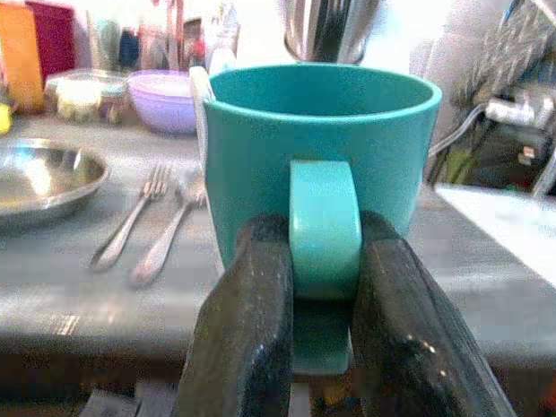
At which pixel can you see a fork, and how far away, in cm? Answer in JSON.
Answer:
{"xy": [131, 224], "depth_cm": 31.4}

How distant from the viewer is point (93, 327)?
0.220 meters

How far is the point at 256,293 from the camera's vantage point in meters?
0.061

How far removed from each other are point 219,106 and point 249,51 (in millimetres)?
594

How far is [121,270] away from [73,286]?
1.23 inches

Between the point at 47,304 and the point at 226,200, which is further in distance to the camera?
the point at 47,304

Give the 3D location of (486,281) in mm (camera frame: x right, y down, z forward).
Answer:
(177, 62, 308)

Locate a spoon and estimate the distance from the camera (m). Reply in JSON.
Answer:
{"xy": [172, 230], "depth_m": 0.314}

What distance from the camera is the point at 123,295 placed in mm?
240

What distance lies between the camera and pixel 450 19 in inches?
32.30

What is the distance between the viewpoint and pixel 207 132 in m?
0.100

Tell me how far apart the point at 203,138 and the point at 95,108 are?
1.840 ft

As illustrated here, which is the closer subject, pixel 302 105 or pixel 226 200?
pixel 226 200

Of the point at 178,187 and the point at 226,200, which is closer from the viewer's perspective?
the point at 226,200

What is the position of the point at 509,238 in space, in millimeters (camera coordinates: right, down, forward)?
(250, 32, 389)

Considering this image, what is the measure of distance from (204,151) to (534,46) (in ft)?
2.467

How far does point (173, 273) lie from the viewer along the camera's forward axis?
0.868 ft

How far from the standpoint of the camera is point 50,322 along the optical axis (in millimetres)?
219

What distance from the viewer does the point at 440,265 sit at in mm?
320
